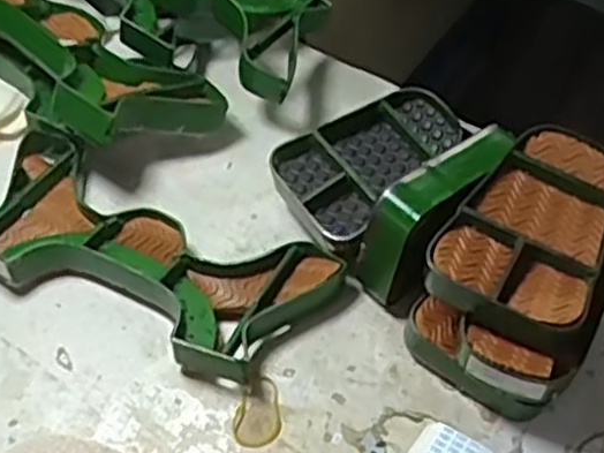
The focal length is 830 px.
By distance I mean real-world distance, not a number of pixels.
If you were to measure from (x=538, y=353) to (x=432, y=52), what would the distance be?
868mm

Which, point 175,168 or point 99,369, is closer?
point 99,369

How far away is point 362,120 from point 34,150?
257 mm

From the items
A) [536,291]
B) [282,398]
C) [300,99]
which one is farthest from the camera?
[300,99]

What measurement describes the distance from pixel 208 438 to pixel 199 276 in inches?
4.46

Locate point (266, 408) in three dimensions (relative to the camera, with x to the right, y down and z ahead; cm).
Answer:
(-2.3, 12.1, 56.0)

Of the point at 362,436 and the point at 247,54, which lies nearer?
the point at 362,436

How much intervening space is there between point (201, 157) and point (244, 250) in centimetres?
10.0

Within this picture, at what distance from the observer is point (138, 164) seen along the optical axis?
71.2 cm

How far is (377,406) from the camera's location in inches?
21.93

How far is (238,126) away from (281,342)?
0.678 ft

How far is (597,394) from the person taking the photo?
56.0 centimetres

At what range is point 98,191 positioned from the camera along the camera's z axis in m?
0.665

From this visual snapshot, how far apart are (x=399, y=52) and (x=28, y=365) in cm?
93.7

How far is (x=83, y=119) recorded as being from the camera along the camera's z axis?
60.9cm

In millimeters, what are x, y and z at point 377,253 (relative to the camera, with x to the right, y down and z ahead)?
(52, 18, 567)

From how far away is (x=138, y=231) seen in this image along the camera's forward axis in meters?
0.617

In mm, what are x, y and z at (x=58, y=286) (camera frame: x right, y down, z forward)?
(-174, 43, 615)

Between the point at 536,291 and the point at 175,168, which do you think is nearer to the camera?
the point at 536,291

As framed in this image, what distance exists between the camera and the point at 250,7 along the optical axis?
2.270 ft

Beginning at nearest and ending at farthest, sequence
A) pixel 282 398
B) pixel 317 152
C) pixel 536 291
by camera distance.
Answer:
pixel 536 291 < pixel 282 398 < pixel 317 152

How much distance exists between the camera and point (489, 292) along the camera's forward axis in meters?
0.501

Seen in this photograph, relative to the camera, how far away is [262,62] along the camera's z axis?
0.750 meters
